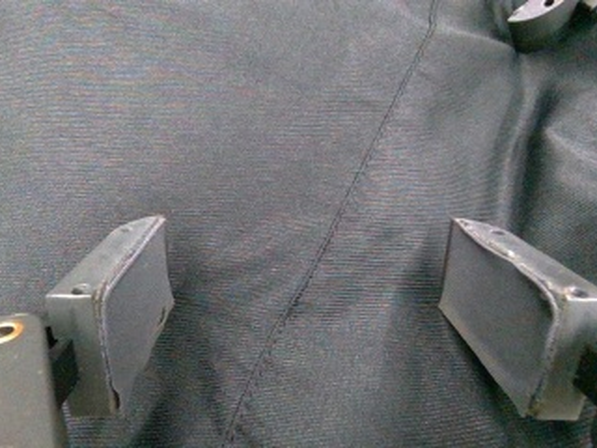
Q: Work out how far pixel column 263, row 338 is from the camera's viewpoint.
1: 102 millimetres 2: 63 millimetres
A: 1
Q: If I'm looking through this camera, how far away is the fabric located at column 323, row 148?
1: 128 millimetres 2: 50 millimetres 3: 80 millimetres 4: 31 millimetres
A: 1
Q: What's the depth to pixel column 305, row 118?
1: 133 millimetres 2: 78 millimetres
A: 1
